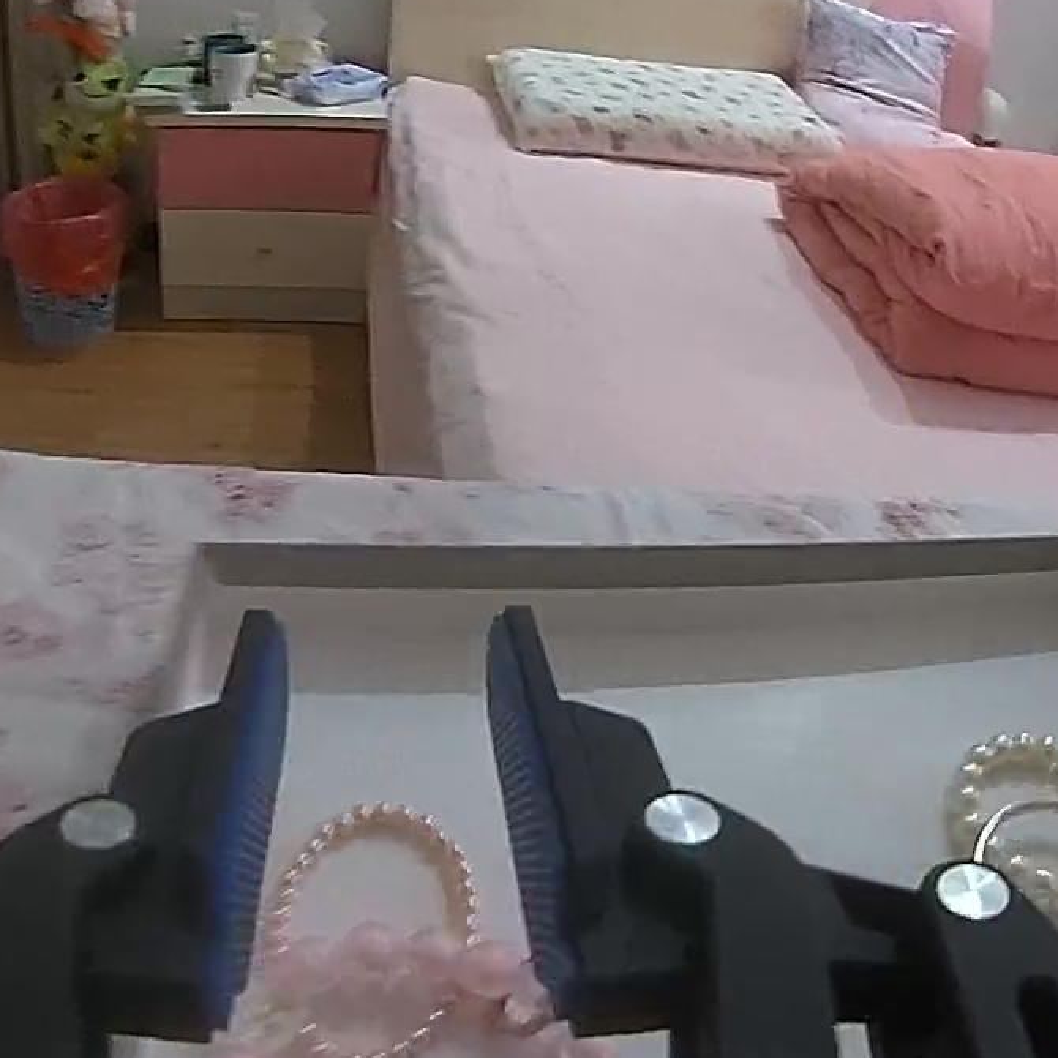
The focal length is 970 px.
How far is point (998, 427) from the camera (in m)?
1.015
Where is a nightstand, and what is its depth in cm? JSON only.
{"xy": [264, 188], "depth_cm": 183.5}
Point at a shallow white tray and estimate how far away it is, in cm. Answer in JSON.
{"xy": [807, 687], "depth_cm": 26.4}
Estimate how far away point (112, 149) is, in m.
1.887
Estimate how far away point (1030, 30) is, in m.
2.007
